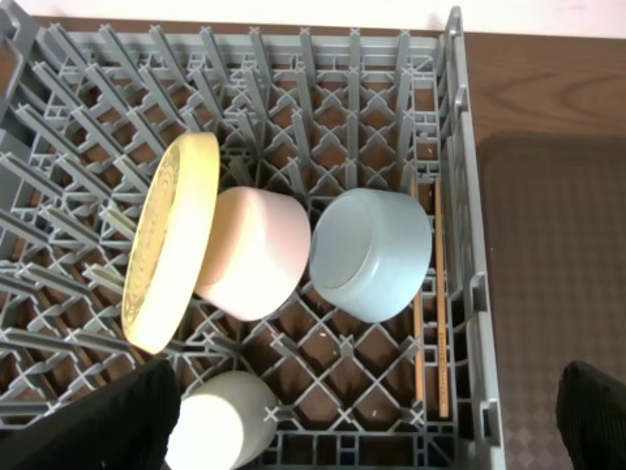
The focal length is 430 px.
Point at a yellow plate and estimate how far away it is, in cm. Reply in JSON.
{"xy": [178, 213], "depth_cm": 27.7}
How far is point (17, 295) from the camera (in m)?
0.41
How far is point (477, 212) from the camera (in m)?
0.36
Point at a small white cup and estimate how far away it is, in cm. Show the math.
Position in the image: (372, 236)
Opposite edges: (361, 321), (379, 190)
Apparent size = sqrt((379 - 361)^2 + (321 - 190)^2) = 132 px
True size ≈ 10.8 cm
Distance from the camera = focal length * true size / apparent size = 430 * 10.8 / 132 = 35.2 cm
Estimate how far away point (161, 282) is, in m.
0.28
